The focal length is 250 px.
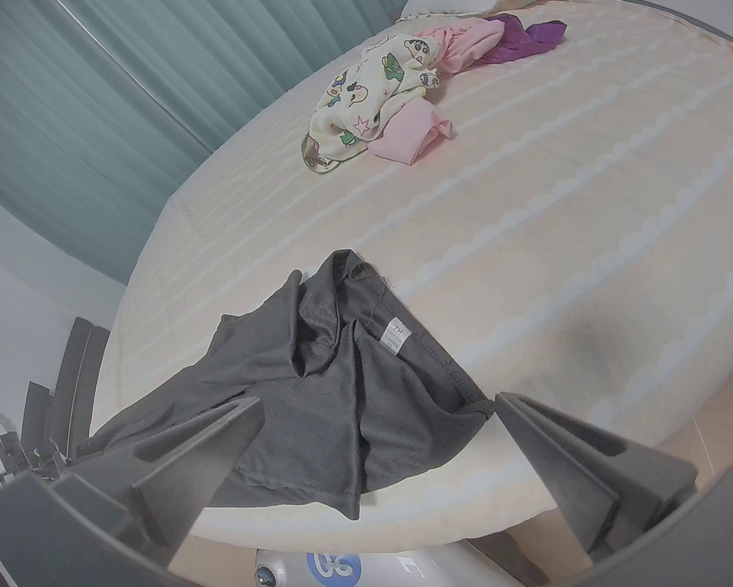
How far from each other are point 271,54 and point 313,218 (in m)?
1.41

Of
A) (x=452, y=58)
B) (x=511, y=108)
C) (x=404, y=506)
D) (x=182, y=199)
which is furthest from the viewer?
(x=182, y=199)

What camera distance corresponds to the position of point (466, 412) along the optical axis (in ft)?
0.44

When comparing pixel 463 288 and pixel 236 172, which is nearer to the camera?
pixel 463 288

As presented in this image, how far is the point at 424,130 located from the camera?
0.24 m

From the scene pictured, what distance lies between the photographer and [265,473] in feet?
0.57

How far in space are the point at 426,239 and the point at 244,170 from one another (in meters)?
0.60

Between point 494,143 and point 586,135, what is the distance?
100mm

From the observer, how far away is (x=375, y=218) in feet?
0.86

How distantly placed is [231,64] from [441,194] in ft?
5.11

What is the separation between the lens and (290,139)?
1.716 feet

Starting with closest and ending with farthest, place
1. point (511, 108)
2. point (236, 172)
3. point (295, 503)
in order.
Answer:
1. point (295, 503)
2. point (511, 108)
3. point (236, 172)

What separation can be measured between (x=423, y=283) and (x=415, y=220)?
0.231ft

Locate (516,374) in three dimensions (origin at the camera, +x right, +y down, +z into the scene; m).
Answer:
(0.094, 0.052, 0.142)

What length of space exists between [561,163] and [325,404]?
0.29m

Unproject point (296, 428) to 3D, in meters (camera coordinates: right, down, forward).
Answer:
(-0.054, 0.104, 0.181)

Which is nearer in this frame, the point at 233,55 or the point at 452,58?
the point at 452,58

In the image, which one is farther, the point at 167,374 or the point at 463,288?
the point at 167,374

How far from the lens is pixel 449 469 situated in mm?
137

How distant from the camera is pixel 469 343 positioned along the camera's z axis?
166 mm

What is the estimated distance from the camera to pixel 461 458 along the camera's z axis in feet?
0.45

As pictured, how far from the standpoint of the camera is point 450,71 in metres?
0.33

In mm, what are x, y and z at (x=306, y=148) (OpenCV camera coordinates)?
(-89, -211, 334)
